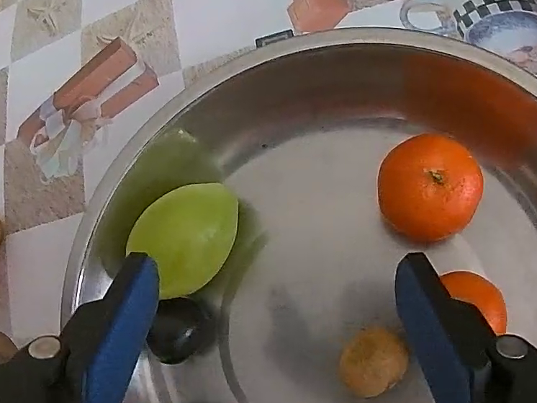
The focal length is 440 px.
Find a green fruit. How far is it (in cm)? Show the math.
Position in the image: (186, 231)
Edges: (161, 197), (216, 272)
Size in the image = sqrt((216 - 161)^2 + (272 - 197)^2) = 93 px
True size ≈ 3.7 cm
Depth = focal length * true size / size in the image = 440 * 3.7 / 93 = 17.5 cm
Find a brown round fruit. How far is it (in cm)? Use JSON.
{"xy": [373, 362], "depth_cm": 13.9}
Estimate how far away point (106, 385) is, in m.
0.072
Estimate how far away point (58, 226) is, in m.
0.219
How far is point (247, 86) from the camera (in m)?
0.184
